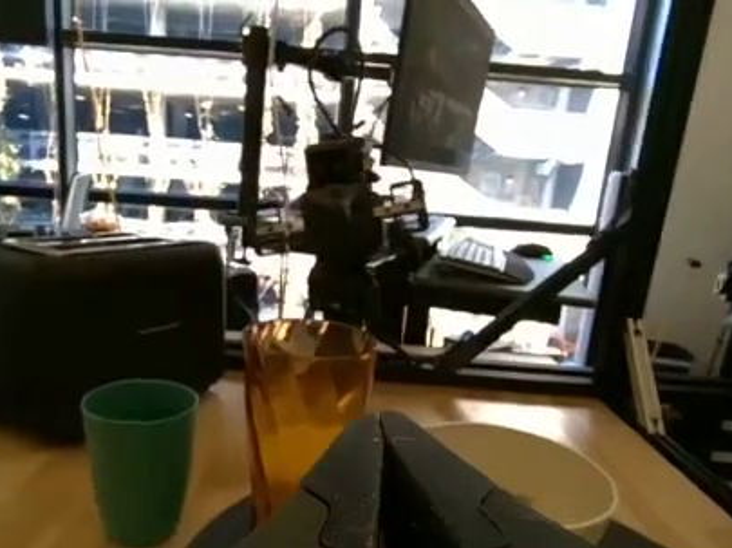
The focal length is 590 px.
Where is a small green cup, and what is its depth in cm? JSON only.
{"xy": [156, 404], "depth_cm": 43.4}
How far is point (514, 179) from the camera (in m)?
3.458
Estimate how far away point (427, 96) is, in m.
1.148
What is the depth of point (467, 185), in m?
3.461
